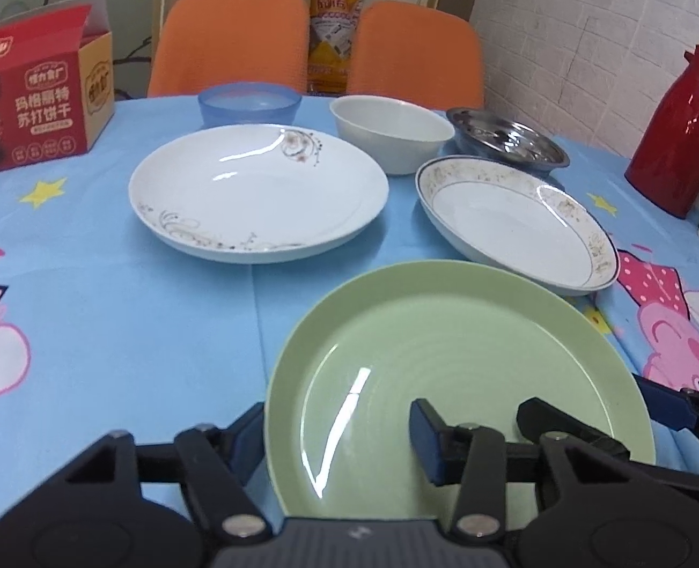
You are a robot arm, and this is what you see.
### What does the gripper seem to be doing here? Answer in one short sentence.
It seems to be handling a plate at a table set with other dishes.

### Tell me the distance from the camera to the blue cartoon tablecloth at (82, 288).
7.7 inches

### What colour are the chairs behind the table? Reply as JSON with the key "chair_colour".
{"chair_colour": "orange"}

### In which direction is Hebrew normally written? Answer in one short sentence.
Hebrew is normally written from right to left.

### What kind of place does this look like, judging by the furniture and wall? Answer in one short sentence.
It looks like an indoor dining area with a table, chairs and a white brick-patterned wall.

